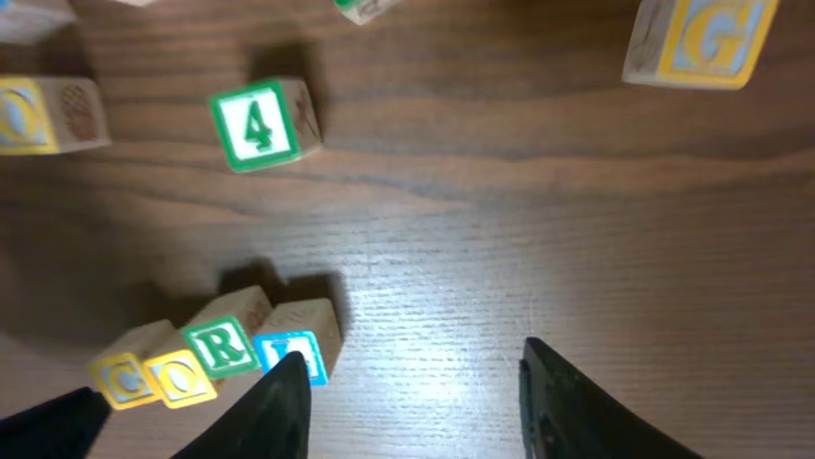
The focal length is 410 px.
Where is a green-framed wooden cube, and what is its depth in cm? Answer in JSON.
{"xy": [264, 112], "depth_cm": 15.5}
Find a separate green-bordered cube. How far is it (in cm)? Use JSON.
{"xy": [217, 339], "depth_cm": 19.0}
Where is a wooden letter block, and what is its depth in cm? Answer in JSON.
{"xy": [697, 37], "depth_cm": 13.2}
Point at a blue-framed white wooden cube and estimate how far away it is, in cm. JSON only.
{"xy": [273, 344], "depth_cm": 18.8}
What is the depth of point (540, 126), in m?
0.176
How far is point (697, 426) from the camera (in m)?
0.214
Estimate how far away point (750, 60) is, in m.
0.133
